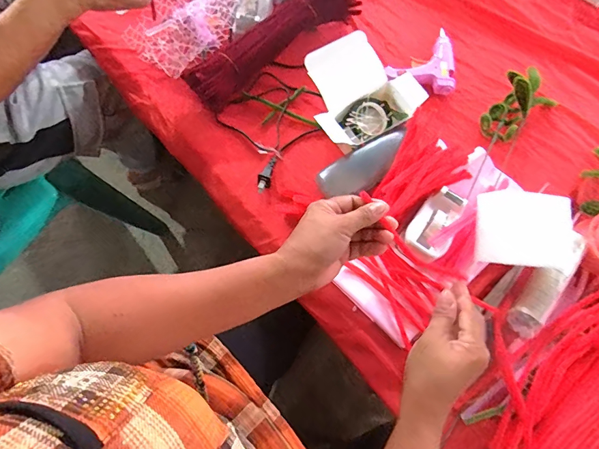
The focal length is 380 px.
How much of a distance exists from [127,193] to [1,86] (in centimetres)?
63.4

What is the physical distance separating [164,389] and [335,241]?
0.197 metres

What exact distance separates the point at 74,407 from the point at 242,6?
1.918 feet

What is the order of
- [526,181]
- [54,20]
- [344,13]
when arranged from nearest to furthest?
[54,20] < [526,181] < [344,13]

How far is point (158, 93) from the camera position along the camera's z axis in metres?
0.585

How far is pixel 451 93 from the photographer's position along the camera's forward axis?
58.7cm

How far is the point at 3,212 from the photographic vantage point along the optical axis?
25.76 inches

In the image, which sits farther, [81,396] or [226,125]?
[226,125]

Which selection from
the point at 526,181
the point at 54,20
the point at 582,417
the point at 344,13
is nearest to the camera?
the point at 582,417

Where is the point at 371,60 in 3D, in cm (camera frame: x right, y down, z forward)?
(10.1, -23.1, 54.1)

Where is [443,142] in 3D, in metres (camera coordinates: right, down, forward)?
(0.195, -0.112, 0.522)

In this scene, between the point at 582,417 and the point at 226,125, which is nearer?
the point at 582,417

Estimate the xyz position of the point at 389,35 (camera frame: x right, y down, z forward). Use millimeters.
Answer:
(146, -309, 627)

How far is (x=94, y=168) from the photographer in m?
1.044

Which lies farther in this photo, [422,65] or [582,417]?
[422,65]

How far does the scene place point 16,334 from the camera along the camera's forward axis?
0.861ft

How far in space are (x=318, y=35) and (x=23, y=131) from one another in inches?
18.99

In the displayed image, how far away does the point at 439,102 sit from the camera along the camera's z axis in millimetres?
583

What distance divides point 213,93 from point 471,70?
0.401 m

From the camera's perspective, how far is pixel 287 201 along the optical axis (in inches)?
20.78

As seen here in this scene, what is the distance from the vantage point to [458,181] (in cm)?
51.9

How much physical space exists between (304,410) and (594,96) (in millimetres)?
870

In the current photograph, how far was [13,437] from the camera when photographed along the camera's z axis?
17.1 cm
